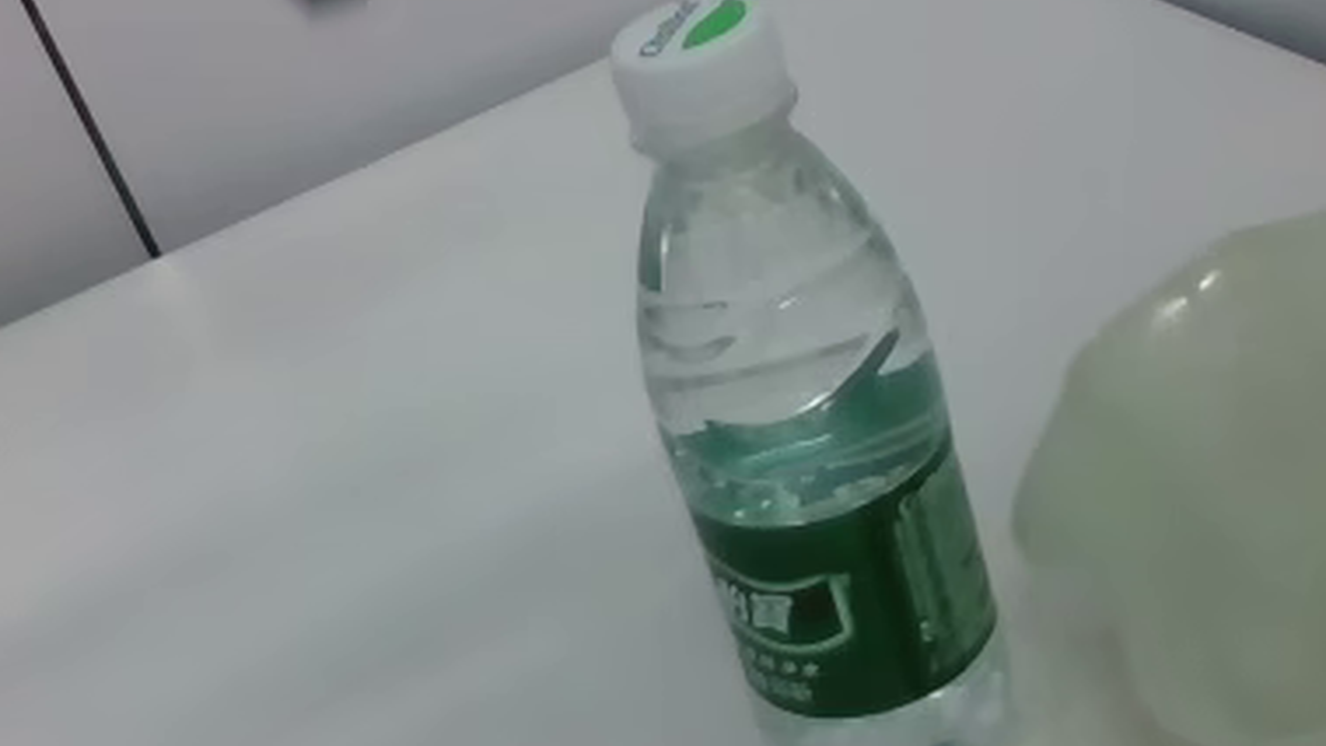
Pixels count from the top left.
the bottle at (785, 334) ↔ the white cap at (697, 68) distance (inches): 2.2
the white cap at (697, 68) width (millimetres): 31
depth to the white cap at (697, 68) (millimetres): 383
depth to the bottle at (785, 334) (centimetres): 41.0
